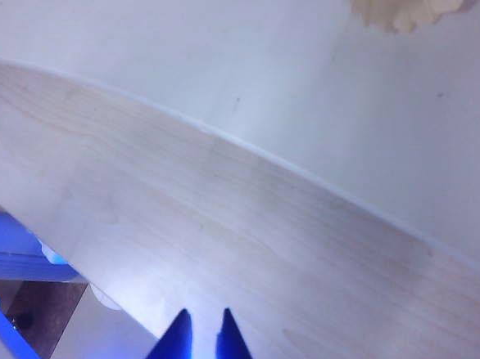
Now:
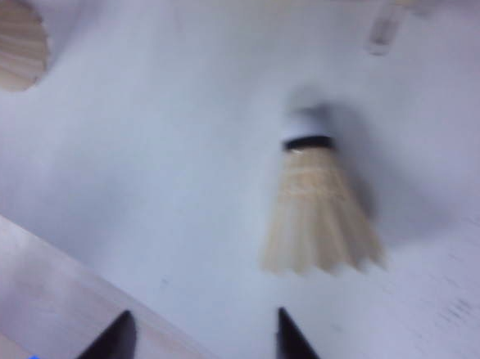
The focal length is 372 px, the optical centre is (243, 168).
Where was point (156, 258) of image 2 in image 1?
[227, 81]
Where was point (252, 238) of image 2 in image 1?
[333, 32]
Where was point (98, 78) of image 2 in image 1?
out of view
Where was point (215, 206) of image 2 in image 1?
[293, 14]
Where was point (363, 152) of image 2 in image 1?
out of view
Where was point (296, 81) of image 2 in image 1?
out of view
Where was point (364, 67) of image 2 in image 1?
out of view
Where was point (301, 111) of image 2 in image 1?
out of view
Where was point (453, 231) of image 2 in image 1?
out of view
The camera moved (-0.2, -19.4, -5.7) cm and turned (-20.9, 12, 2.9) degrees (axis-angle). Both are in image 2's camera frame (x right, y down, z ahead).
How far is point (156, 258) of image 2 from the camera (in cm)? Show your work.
In image 1: (227, 81)
Lens distortion: small
With the camera's turn undone = (227, 81) rotated by (20.9, -12, -2.9) degrees = (126, -87)
Parallax in y = -87 - 258 = -345 px
Pixels from centre = -87 - 168 = -255 px
Depth = (focal length · move down - pixels from centre · move ahead) / parallax = (372 · (-19.4) - (-255) · (-5.7)) / (-345) = (-7216.8 - 1453.5) / (-345) = -8670.3 / (-345) = 25.1 cm
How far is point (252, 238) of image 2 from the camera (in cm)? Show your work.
In image 1: (333, 32)
Lens distortion: small
With the camera's turn undone = (333, 32) rotated by (20.9, -12, -2.9) degrees = (252, -151)
Parallax in y = -151 - 238 = -389 px
Pixels from centre = -151 - 168 = -319 px
Depth = (focal length · move down - pixels from centre · move ahead) / parallax = (372 · (-19.4) - (-319) · (-5.7)) / (-389) = (-7216.8 - 1818.3) / (-389) = -9035.1 / (-389) = 23.2 cm
